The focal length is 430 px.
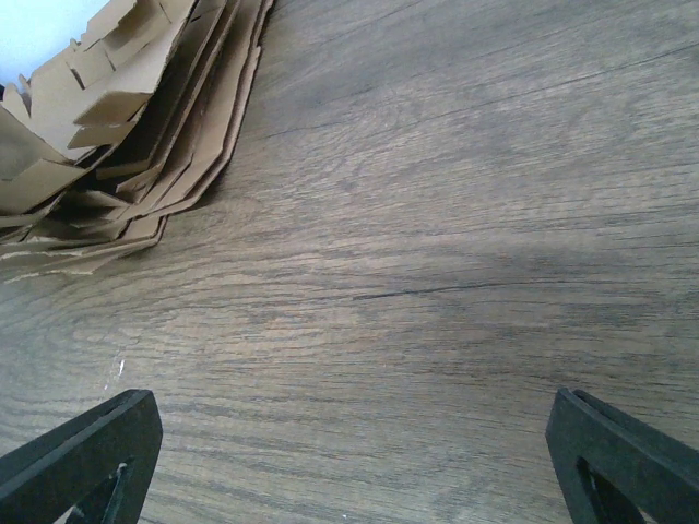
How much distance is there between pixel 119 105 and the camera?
30.3cm

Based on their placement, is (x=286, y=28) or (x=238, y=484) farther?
(x=286, y=28)

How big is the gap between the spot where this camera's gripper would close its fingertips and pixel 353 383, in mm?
114

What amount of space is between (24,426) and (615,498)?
0.403 m

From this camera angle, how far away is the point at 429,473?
172mm

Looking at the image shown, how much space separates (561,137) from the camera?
207 millimetres

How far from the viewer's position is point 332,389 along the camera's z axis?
8.31 inches

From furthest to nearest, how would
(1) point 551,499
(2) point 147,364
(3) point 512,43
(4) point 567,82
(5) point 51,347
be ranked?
(5) point 51,347 > (2) point 147,364 > (3) point 512,43 > (4) point 567,82 > (1) point 551,499

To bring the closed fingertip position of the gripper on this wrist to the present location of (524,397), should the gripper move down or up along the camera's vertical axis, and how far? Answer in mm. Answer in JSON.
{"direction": "down", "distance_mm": 19}

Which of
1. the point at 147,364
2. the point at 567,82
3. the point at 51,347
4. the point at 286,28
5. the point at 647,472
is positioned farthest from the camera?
the point at 286,28

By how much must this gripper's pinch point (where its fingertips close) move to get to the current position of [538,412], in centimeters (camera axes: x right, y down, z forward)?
(7.2, 2.3, 6.7)

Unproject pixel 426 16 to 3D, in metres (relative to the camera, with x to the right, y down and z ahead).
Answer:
(0.056, -0.174, 0.300)

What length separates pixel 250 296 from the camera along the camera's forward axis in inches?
10.54

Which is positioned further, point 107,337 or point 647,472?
point 107,337

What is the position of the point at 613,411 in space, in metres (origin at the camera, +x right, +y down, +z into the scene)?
(0.050, 0.028, 0.079)

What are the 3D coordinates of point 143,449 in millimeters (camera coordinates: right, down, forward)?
(-43, 39, 89)

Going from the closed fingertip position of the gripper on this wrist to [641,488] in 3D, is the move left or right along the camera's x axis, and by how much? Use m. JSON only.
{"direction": "right", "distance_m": 0.045}

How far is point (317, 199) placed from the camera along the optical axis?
27.5 cm

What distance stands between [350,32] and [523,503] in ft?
1.104

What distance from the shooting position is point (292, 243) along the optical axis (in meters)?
0.269

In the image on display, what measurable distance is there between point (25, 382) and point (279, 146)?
29.3cm

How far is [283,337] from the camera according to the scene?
0.241 meters

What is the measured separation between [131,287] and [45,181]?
0.097 metres

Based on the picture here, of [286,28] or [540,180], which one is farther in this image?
[286,28]

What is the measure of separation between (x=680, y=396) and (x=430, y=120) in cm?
18.4

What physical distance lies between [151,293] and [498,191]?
0.257 meters

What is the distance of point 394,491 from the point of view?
6.93 inches
